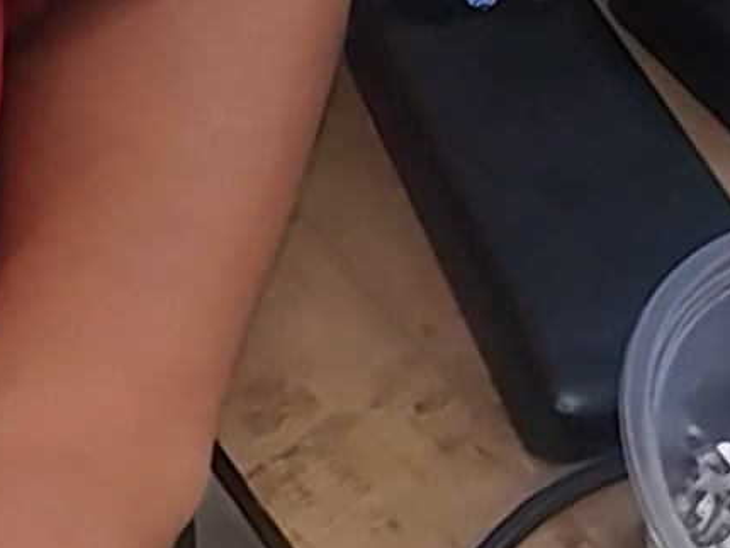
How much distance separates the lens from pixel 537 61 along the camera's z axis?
324 mm

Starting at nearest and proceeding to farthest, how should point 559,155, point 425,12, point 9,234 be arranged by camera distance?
point 9,234, point 559,155, point 425,12

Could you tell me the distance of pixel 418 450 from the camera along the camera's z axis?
266 millimetres

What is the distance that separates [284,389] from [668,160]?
0.377 ft

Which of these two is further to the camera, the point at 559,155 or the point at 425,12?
the point at 425,12

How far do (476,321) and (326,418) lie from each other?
4.5 cm

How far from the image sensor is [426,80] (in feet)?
1.025

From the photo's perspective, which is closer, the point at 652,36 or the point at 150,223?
the point at 150,223

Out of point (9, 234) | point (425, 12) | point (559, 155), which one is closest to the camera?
point (9, 234)

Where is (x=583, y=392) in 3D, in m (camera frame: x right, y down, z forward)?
(0.047, 0.026, 0.252)

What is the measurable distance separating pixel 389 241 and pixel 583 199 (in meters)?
0.051

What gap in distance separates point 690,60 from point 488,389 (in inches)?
4.92

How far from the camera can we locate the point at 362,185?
0.325m

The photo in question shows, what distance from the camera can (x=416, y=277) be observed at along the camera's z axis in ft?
0.978

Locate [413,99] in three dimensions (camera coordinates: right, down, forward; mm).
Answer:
(13, -47, 313)

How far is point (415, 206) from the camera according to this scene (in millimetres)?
312

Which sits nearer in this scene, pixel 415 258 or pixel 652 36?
pixel 415 258

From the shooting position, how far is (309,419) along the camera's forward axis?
269 mm

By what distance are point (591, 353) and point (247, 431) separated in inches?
3.08

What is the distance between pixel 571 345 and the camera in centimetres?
25.9

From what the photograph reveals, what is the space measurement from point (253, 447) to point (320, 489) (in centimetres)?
1.8

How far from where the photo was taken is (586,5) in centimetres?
33.7

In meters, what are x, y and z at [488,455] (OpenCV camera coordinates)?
(0.028, 0.041, 0.266)
